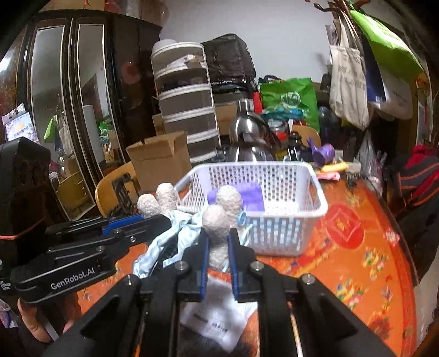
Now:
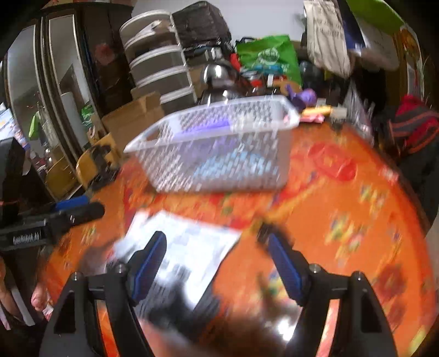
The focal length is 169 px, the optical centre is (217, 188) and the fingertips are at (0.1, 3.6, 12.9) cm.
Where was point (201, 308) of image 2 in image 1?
[235, 353]
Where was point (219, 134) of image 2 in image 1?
[256, 215]
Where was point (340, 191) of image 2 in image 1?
[348, 256]
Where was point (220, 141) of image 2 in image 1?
[258, 221]
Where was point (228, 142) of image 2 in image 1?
[265, 222]
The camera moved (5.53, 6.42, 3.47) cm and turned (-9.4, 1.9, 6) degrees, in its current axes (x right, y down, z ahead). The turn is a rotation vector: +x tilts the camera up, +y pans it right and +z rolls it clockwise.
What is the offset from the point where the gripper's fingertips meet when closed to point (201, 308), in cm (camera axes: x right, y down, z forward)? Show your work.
In image 1: (235, 353)
Lens distortion: too large to triangulate
Depth ≈ 13.6 cm
Right of the camera ≈ -1.6 cm
Down from the camera ≈ 11.9 cm
Offset = (right, down, depth) − fingertips = (-1.6, 11.9, 13.6) − (0.1, 3.6, 12.9) = (-1.7, 8.3, 0.7) cm
Would closing now pinch that exact spot? no
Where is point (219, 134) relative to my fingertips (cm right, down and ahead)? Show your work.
In image 1: (256, 215)
Lens distortion: small
With the camera's turn undone = (256, 215) rotated by (9.4, -1.9, -6) degrees = (251, 183)
Disparity in y = 183 − 134 = 49 px
Pixels from centre = 183 − 188 = -5 px
Depth = (focal length × move down − pixels from centre × move ahead) / disparity = (169 × 6.42 − (-5) × 3.47) / 49 = (1084.98 − (-17.35)) / 49 = 1102.33 / 49 = 22.5 cm
Right of the camera ≈ 0.3 cm
Down from the camera ≈ -7.4 cm
Offset = (right, down, depth) − fingertips = (0.3, -7.4, 22.5) − (0.1, 3.6, 12.9) = (0.2, -11.0, 9.6) cm
Would closing now pinch that exact spot? no
